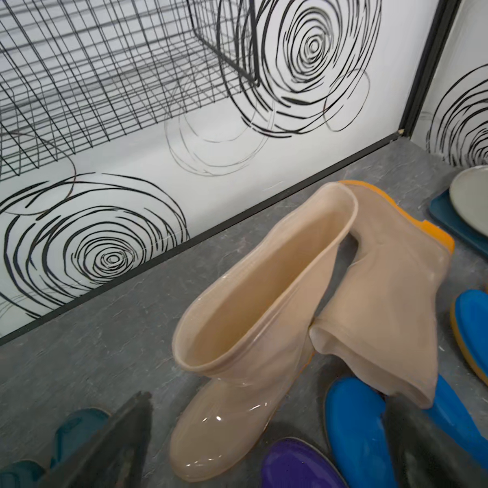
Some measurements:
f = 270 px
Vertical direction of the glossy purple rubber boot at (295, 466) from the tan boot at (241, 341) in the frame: down
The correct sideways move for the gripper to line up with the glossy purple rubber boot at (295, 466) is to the right.
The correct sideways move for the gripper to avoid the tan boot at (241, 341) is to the right.
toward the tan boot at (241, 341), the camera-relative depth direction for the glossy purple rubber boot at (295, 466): closer
